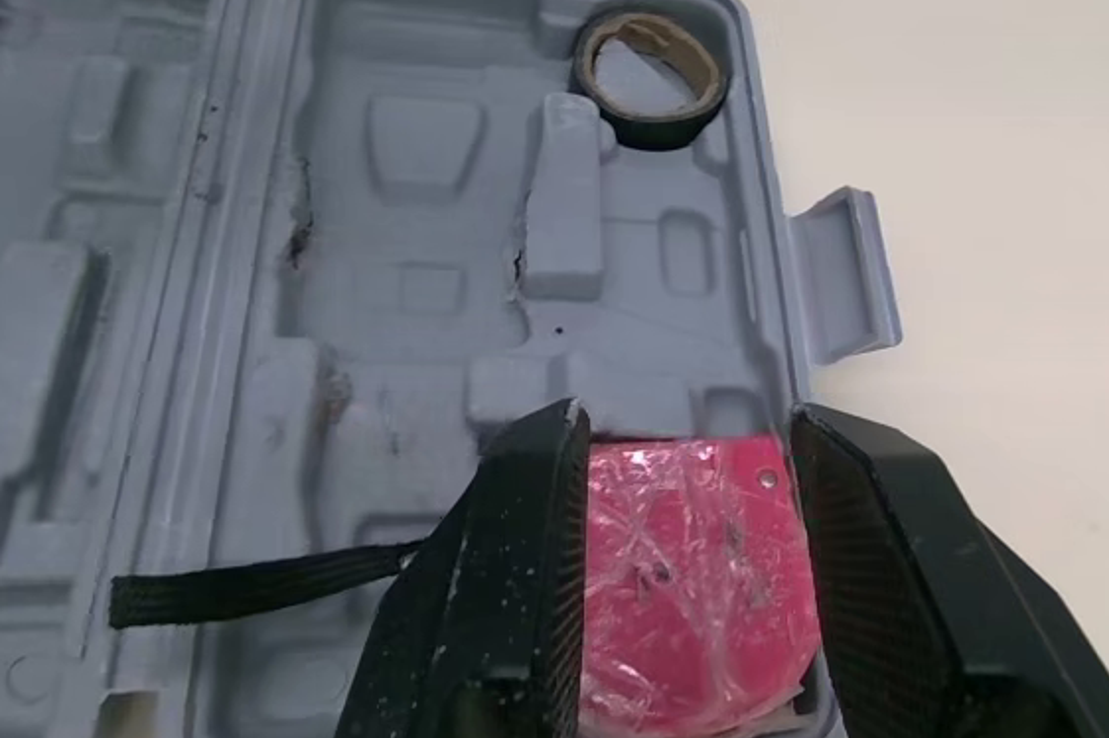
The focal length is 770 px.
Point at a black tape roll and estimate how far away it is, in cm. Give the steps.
Pixel: (646, 34)
Endpoints: (590, 23), (699, 132)
Size in the image = √((699 - 590)² + (132 - 23)²) = 154 px
Actual size ≈ 4.2 cm
Distance = focal length · actual size / size in the image = 770 · 4.2 / 154 = 21.0 cm
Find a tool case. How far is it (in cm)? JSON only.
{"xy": [283, 293], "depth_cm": 16.0}
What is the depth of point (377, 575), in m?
0.14
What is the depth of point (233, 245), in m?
0.16
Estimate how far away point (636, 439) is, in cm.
16.0
